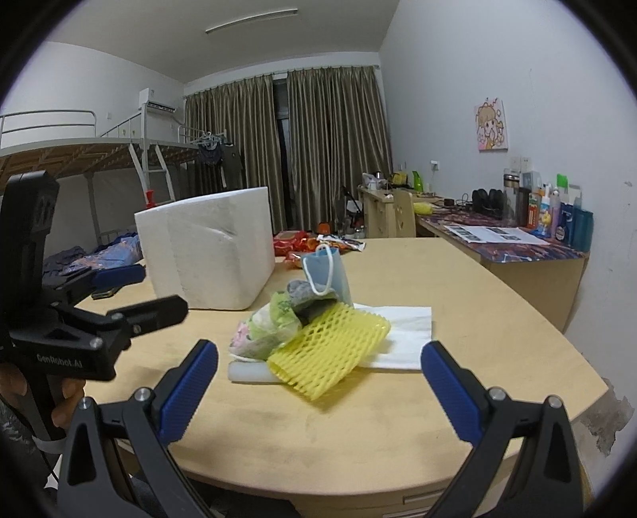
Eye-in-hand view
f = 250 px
Q: Which would the camera see as farther away: pixel (421, 84) or pixel (459, 114)?
A: Pixel (421, 84).
Q: Distance between pixel (204, 403) and pixel (210, 139) please
Give it in meters.
A: 3.30m.
Q: Quick one: depth of the white sheet @ (402, 333)? Give it in meters.
A: 0.25m.
